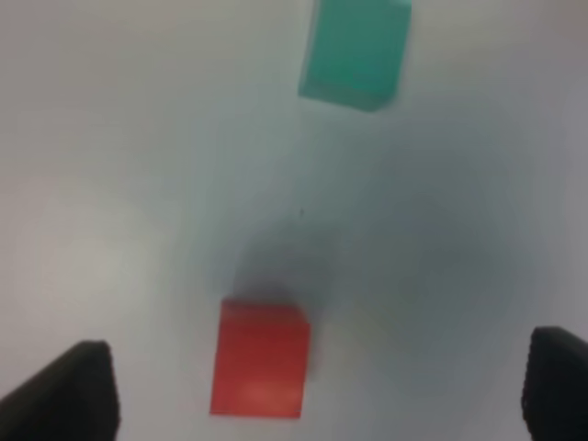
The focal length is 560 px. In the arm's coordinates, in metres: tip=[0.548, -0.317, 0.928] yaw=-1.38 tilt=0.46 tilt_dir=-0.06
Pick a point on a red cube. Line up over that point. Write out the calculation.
Red cube: pixel (260, 357)
Where the gripper would land: (250, 294)
Gap right in the picture ≈ 0.002 m
Gap up in the picture ≈ -0.024 m
Picture right, in the arm's axes = (cos(yaw), sin(yaw)) = (cos(-1.38), sin(-1.38)) = (0.190, -0.982)
Picture up, in the arm's axes = (-sin(yaw), cos(yaw)) = (0.982, 0.190)
Move = gap right × picture right + gap up × picture up = 0.002 × (0.190, -0.982) + (-0.024) × (0.982, 0.190) = (-0.023, -0.007) m
New position = tip + move = (0.548, -0.317) + (-0.023, -0.007) = (0.525, -0.324) m
Distance to move = √((-0.023)² + (-0.007)²) = 0.024 m
Lined up already (within 0.02 m)? 0.024 ≥ 0.02, so no
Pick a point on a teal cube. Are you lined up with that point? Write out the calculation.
Teal cube: pixel (356, 53)
Where the gripper would land: (250, 294)
Gap right in the picture ≈ 0.042 m
Gap up in the picture ≈ 0.109 m
Picture right, in the arm's axes = (cos(yaw), sin(yaw)) = (cos(-1.38), sin(-1.38)) = (0.190, -0.982)
Picture up, in the arm's axes = (-sin(yaw), cos(yaw)) = (0.982, 0.190)
Move = gap right × picture right + gap up × picture up = 0.042 × (0.190, -0.982) + 0.109 × (0.982, 0.190) = (0.115, -0.021) m
New position = tip + move = (0.548, -0.317) + (0.115, -0.021) = (0.663, -0.338) m
Distance to move = √(0.115² + (-0.021)²) = 0.117 m
Lined up (within 0.02 m)? 0.117 ≥ 0.02, so no
